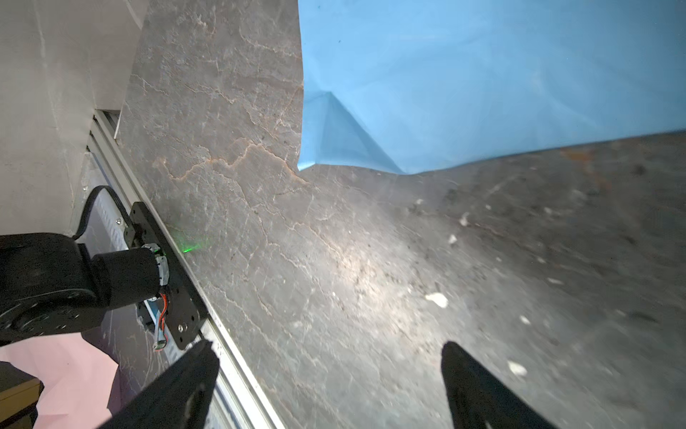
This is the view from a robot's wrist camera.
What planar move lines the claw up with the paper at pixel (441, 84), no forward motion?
6.9 centimetres right; 8.9 centimetres up
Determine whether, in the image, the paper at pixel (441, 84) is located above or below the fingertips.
above
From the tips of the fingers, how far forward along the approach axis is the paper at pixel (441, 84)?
~10.9 centimetres
